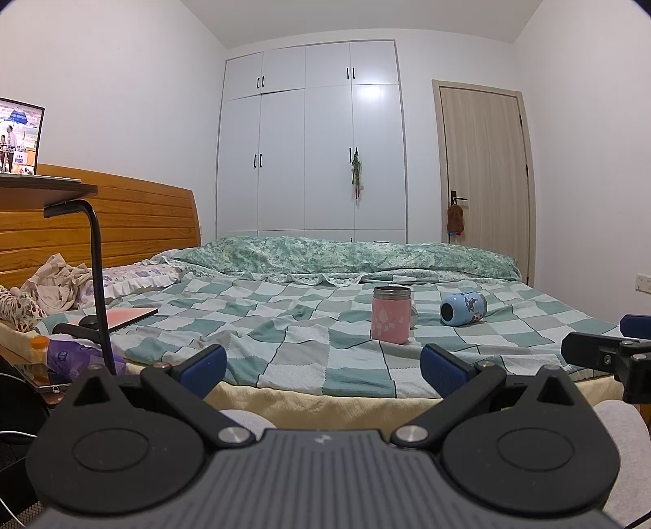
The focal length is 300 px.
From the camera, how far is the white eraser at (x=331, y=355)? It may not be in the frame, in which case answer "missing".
missing

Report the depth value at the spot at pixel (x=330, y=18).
2.07 meters

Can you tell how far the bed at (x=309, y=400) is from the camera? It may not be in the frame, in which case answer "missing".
0.37 meters

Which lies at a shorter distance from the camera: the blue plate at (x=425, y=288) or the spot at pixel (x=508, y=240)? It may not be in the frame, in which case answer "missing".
missing

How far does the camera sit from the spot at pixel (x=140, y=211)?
1.57 meters

